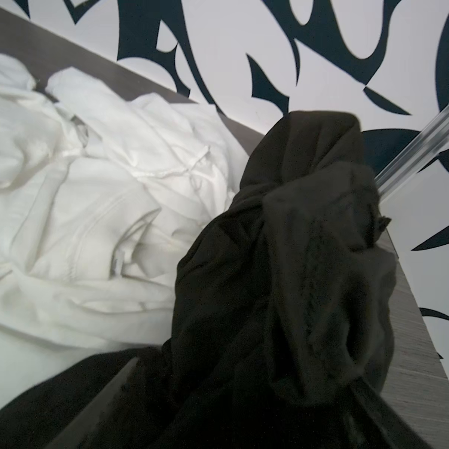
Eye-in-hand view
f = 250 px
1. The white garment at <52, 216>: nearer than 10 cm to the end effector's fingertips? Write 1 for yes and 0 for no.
0
